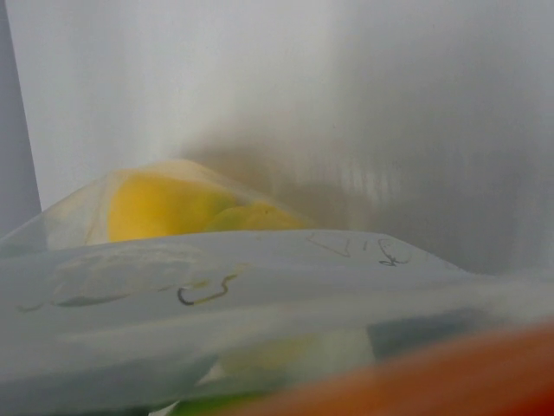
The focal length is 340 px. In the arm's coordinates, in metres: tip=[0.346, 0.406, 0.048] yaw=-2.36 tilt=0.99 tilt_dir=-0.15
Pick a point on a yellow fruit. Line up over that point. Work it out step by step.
Yellow fruit: pixel (152, 204)
Going straight down, the gripper lands at: (306, 245)
Offset right in the picture ~ -0.051 m
Offset up in the picture ~ 0.021 m
Picture right, in the arm's axes = (cos(yaw), sin(yaw)) = (cos(-2.36), sin(-2.36)) = (-0.710, -0.704)
Picture up, in the arm's axes = (-sin(yaw), cos(yaw)) = (0.704, -0.710)
Move = offset right * picture right + offset up * picture up = -0.051 * (-0.710, -0.704) + 0.021 * (0.704, -0.710) = (0.051, 0.021) m
Goal = tip + move = (0.346, 0.406) + (0.051, 0.021) = (0.397, 0.427) m
Length of the move = sqrt(0.051**2 + 0.021**2) = 0.055 m
Lined up already (within 0.02 m)? 0.055 >= 0.02, so no
